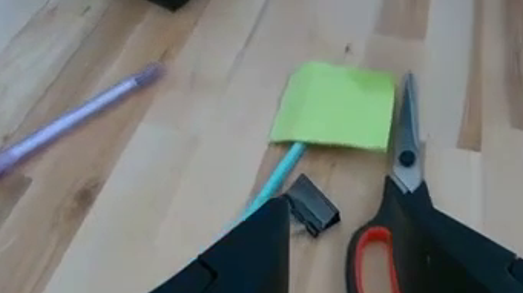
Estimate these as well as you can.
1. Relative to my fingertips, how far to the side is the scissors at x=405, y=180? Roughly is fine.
Right: 5 cm.
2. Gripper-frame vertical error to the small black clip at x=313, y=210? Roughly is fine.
Down: 8 cm.
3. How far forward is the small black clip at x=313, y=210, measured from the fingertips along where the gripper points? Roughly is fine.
15 cm.
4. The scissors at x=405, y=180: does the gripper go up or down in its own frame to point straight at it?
Down.
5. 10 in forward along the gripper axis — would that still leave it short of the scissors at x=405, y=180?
Nope.
